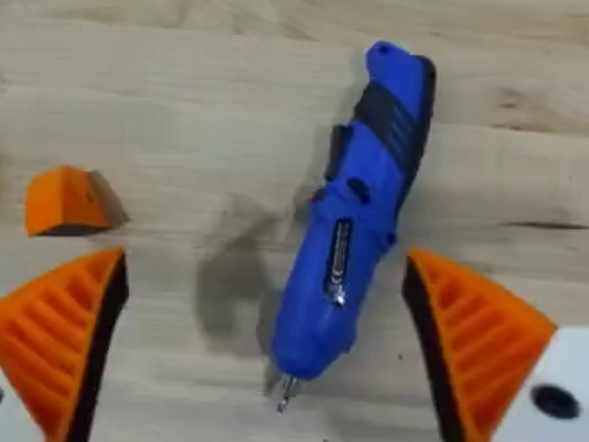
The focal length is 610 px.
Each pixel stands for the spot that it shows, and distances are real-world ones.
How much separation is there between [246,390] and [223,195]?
12.7cm

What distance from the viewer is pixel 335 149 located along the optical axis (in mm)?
370

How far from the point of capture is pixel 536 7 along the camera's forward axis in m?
0.405

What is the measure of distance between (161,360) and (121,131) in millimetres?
151

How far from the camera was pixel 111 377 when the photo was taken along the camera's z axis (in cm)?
38.7

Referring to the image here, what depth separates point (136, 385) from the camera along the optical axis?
0.388 m

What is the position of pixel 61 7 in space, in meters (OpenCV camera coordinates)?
(-0.153, -0.140, 0.392)

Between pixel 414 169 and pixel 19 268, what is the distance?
0.845 feet

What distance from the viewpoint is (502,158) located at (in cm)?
40.2

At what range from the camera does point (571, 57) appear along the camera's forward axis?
1.330ft

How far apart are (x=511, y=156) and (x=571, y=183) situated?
42 millimetres

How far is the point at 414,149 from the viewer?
366 mm

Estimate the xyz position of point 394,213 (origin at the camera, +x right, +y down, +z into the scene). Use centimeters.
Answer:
(5.8, -0.4, 36.6)

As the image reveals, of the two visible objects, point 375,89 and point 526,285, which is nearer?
point 375,89

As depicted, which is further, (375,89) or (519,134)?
(519,134)

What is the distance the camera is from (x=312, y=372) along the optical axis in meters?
0.357

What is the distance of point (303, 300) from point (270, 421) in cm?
9.4

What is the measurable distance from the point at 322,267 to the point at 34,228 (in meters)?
0.158

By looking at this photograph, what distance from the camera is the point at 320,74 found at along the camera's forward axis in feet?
1.306

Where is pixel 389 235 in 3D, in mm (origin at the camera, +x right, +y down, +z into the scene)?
(55, 8, 367)
